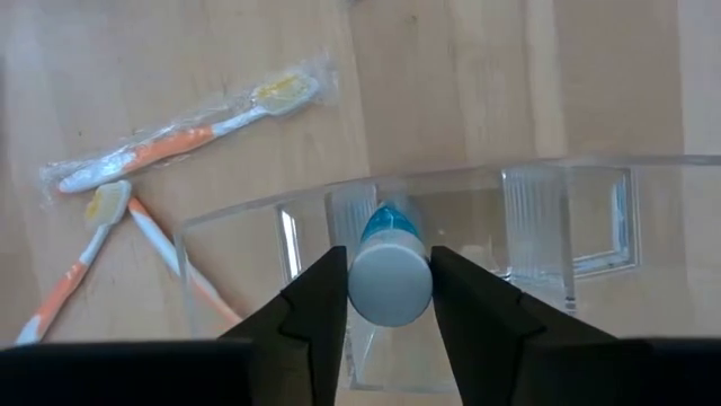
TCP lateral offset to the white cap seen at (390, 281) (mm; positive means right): -3
